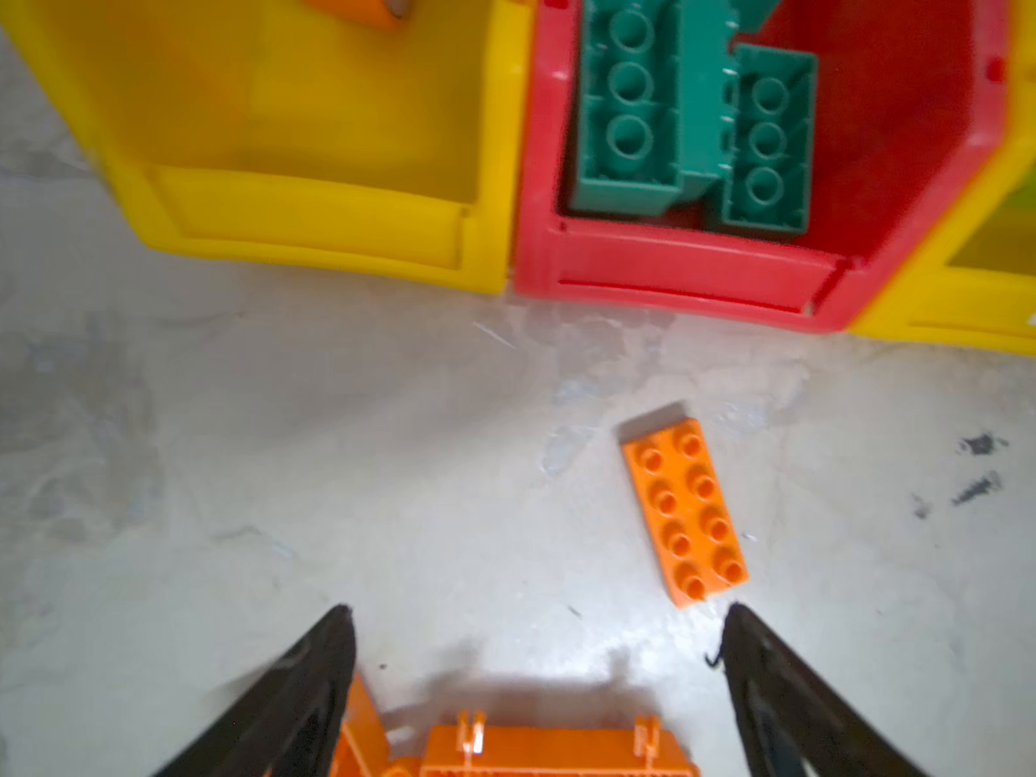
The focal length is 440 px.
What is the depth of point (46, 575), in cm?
16.5
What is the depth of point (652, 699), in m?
0.18
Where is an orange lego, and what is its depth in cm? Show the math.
Position in the image: (667, 457)
Edges: (647, 526), (723, 500)
Apparent size = √((723 - 647)² + (526 - 500)²) = 80 px
Actual size ≈ 3.2 cm
Distance = focal length × actual size / apparent size = 440 × 3.2 / 80 = 17.6 cm
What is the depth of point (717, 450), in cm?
18.3
